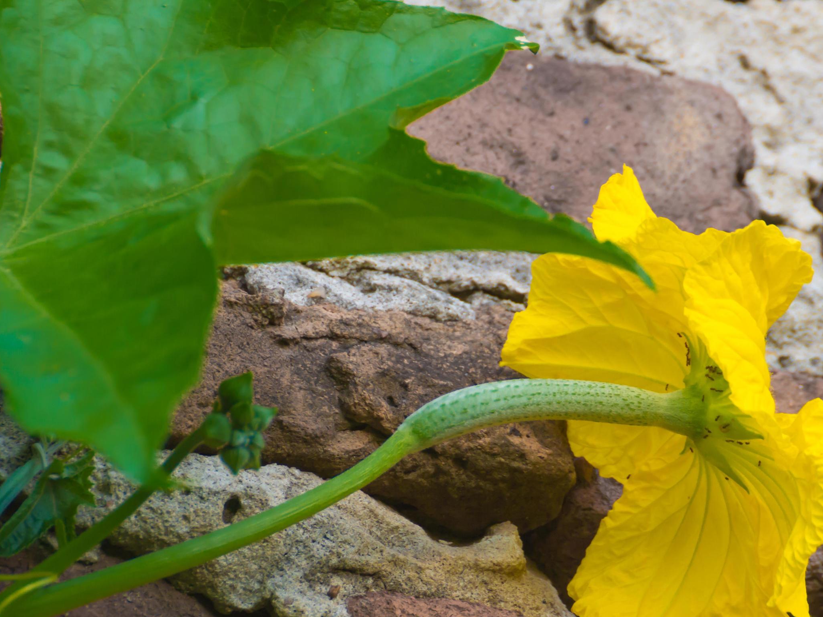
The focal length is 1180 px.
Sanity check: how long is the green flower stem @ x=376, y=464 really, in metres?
0.122 m.
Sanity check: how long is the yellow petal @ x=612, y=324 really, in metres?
0.062 m.
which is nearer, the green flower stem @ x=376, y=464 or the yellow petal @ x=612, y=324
The green flower stem.
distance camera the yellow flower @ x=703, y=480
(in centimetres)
23.9 cm.
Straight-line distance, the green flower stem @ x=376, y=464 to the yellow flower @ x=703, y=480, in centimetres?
7.4 cm.
